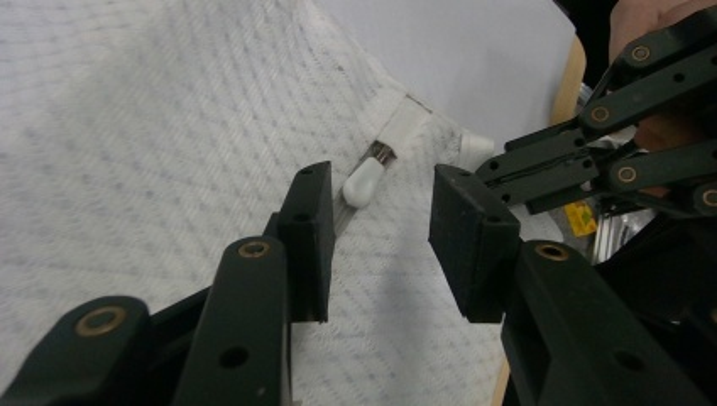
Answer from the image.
Prompt: In this image, which is closer: point 332,239 or point 509,19?
Response: Point 332,239.

Prompt: Length of the straight line joining point 234,357 and point 504,78?
Response: 19.7 centimetres.

Prompt: How far back from the lens is point 54,295?
Response: 8.4 centimetres.

